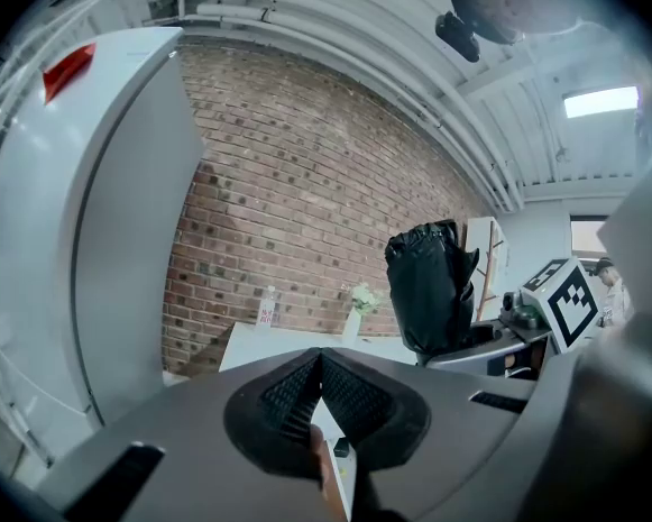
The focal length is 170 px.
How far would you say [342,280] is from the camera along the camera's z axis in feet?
3.070

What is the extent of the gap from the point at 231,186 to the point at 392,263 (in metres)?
0.794

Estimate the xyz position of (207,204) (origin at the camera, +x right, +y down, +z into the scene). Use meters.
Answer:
(-0.533, -0.258, 0.647)

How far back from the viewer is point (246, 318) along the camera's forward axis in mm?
741

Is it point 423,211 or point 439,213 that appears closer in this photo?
point 423,211

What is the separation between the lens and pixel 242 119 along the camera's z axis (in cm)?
67.0

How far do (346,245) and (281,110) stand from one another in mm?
845

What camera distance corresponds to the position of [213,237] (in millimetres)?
669

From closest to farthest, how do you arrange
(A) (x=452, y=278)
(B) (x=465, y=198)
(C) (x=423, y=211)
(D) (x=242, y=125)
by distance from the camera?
(A) (x=452, y=278), (D) (x=242, y=125), (C) (x=423, y=211), (B) (x=465, y=198)

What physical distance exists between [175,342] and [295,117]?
1340 mm

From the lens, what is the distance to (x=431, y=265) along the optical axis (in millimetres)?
146

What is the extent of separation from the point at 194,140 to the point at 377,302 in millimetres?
1035

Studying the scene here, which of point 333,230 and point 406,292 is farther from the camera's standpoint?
point 333,230

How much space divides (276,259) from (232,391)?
0.764 m

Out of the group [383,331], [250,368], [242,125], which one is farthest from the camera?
[383,331]

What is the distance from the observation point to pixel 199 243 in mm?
644

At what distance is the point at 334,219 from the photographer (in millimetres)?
898

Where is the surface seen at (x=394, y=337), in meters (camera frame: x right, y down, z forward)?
(0.489, 0.537, 1.100)

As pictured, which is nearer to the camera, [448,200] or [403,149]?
[403,149]

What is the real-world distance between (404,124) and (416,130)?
6.06 inches

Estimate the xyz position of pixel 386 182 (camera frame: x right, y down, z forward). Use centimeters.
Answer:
(39.8, -51.4, 103.1)

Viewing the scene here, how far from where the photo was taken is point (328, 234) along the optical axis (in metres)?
0.886

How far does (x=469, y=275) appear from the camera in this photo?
5.16 inches
